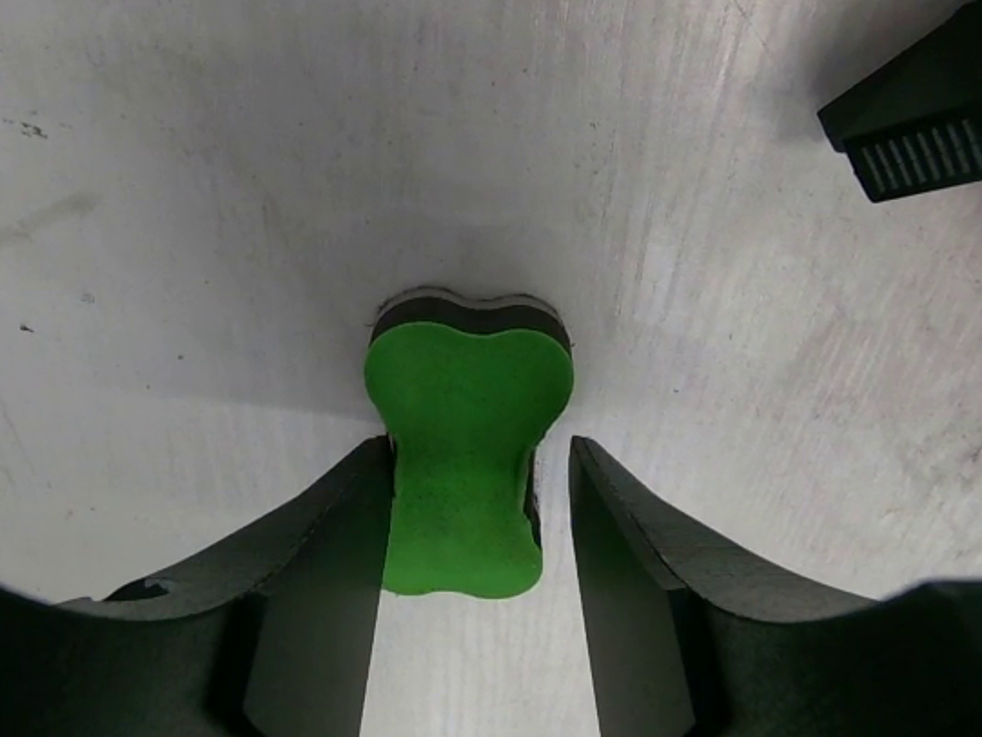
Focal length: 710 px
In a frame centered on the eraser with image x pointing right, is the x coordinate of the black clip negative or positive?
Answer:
positive
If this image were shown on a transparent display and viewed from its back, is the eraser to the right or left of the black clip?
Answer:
right
